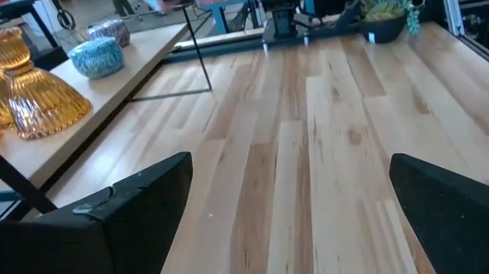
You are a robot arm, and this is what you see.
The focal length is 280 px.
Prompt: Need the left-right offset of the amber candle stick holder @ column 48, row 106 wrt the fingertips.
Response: About 8.7 inches left, I think.

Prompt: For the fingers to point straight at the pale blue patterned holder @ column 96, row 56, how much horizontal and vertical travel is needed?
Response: Move 9.0 inches left and 0.6 inches up.

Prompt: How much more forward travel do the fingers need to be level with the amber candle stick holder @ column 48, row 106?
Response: 6.1 inches in the pointing direction.

